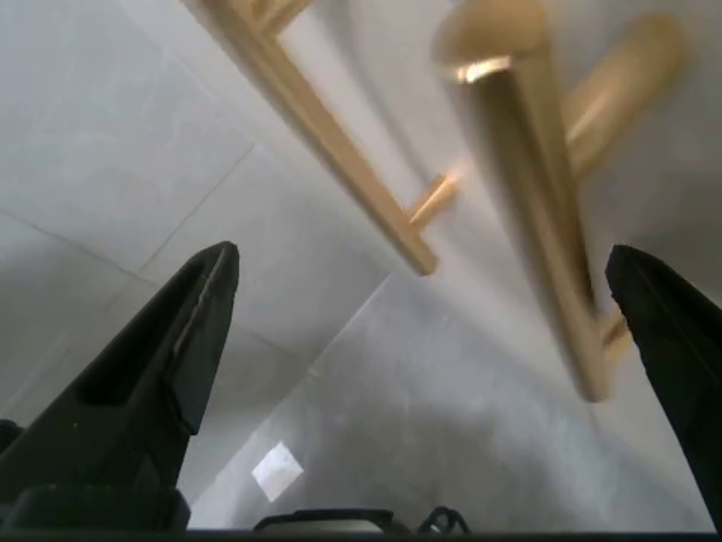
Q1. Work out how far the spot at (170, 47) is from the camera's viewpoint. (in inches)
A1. 23.0 inches.

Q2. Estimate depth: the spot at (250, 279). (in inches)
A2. 34.5 inches.

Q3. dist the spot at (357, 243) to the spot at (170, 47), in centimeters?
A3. 50.8 centimeters.

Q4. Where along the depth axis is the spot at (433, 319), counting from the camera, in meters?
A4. 1.048 meters.

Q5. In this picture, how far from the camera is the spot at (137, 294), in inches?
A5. 29.8 inches.

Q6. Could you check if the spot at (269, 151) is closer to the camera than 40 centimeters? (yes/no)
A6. No.

